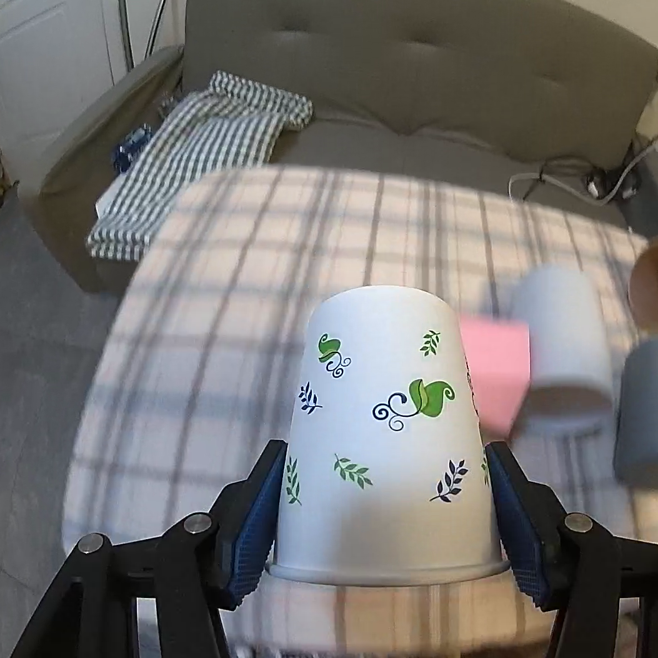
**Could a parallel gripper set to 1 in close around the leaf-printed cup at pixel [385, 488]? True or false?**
false

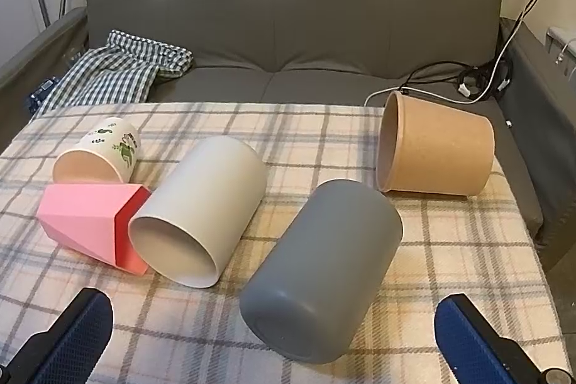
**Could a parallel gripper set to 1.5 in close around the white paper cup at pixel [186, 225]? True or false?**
false

